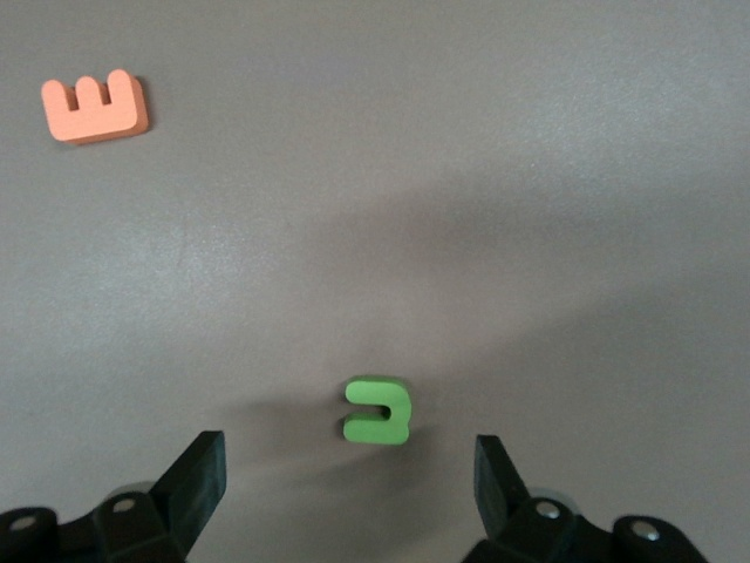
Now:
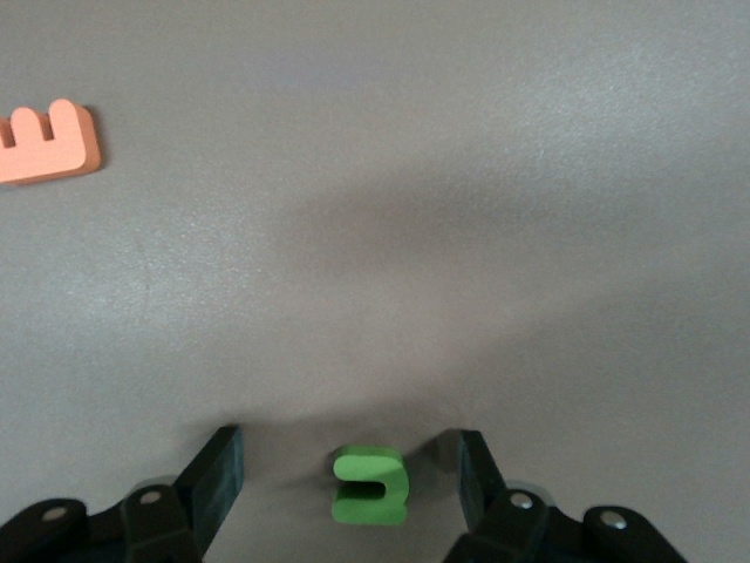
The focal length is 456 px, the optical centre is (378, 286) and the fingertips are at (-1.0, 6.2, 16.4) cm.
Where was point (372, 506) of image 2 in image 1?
[378, 426]
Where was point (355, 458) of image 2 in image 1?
[365, 384]
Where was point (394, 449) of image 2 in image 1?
[399, 381]
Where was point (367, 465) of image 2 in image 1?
[375, 390]
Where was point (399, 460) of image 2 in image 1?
[403, 388]
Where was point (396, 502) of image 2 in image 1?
[400, 423]
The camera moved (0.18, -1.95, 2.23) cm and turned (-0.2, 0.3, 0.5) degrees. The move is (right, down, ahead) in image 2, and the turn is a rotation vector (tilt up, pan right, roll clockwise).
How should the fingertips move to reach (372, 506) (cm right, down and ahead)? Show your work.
Same point in image 1: (378, 426)
Lens distortion: small
Corrected for the turn = (378, 426) rotated by (0.2, -0.3, -0.5) degrees = (377, 424)
Parallax in y = 424 - 506 = -82 px
Pixels from centre = 424 - 286 = 138 px
Depth = (focal length · move down - pixels from centre · move ahead) / parallax = (456 · (-1.95) - 138 · 2.23) / (-82) = (-889.2 - 307.74) / (-82) = -1196.94 / (-82) = 14.6 cm
Right of the camera = (x - centre x) · depth / focal length = (372 - 378) · 14.6 / 456 = -0.2 cm
Down from the camera = (y - centre y) · depth / focal length = (506 - 286) · 14.6 / 456 = 7.0 cm
Offset = (right, down, depth) - fingertips = (-0.2, 7.0, 14.6) - (-1.0, 6.2, 16.4) = (0.8, 0.8, -1.8) cm
Would closing now pinch that exact spot? yes
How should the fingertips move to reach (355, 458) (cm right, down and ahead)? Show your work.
Same point in image 1: (365, 384)
Lens distortion: small
Corrected for the turn = (365, 384) rotated by (0.2, -0.3, -0.5) degrees = (363, 382)
Parallax in y = 382 - 458 = -76 px
Pixels from centre = 382 - 286 = 96 px
Depth = (focal length · move down - pixels from centre · move ahead) / parallax = (456 · (-1.95) - 96 · 2.23) / (-76) = (-889.2 - 214.08) / (-76) = -1103.28 / (-76) = 14.5 cm
Right of the camera = (x - centre x) · depth / focal length = (355 - 378) · 14.5 / 456 = -0.7 cm
Down from the camera = (y - centre y) · depth / focal length = (458 - 286) · 14.5 / 456 = 5.5 cm
Offset = (right, down, depth) - fingertips = (-0.7, 5.5, 14.5) - (-1.0, 6.2, 16.4) = (0.3, -0.7, -1.9) cm
Would closing now pinch that exact spot? yes
